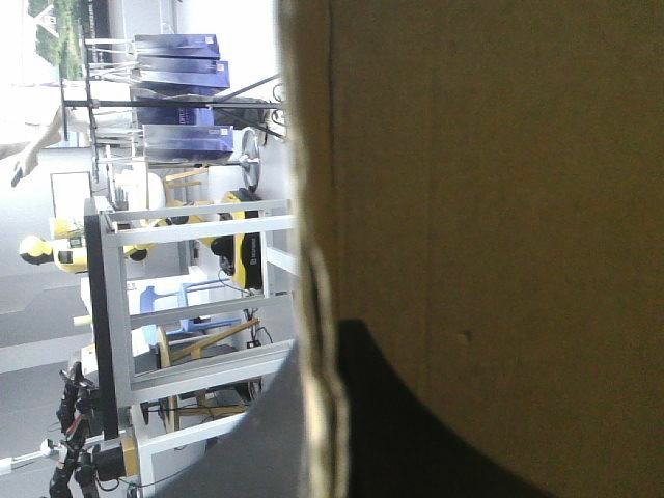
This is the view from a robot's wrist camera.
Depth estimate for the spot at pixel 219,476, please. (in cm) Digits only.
6.3
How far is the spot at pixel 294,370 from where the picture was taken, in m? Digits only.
0.093
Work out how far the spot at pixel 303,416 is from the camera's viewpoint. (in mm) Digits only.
78
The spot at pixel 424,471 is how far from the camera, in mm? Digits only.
62
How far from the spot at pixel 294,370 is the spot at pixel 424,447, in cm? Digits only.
3.1
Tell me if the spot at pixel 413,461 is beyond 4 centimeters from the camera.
Yes
